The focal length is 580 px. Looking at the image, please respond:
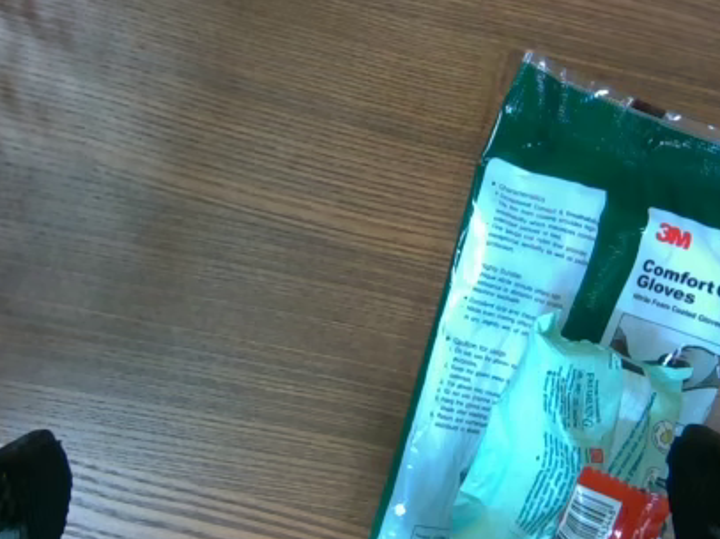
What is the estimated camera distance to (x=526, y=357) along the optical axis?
0.725ft

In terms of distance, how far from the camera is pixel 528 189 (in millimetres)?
238

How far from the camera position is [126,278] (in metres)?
0.24

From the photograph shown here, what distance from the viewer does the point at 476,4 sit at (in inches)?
9.70

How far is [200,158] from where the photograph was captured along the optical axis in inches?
9.61

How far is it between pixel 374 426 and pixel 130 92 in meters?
0.18

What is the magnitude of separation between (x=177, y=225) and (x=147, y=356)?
5.7cm

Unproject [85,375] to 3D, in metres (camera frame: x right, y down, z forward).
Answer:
(-0.117, 0.045, 0.246)

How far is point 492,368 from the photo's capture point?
237 mm

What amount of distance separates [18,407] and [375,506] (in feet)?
0.52

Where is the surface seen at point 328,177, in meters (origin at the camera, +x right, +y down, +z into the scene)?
(-0.014, -0.040, 0.247)

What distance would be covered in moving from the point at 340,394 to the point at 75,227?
0.13 m

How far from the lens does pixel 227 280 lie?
24.7cm

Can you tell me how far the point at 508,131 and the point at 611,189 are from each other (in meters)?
0.05

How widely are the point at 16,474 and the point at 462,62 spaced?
224 mm

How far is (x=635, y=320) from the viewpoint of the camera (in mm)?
242

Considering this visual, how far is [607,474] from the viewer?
196 mm

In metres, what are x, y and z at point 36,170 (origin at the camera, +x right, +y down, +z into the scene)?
(-0.136, -0.042, 0.241)
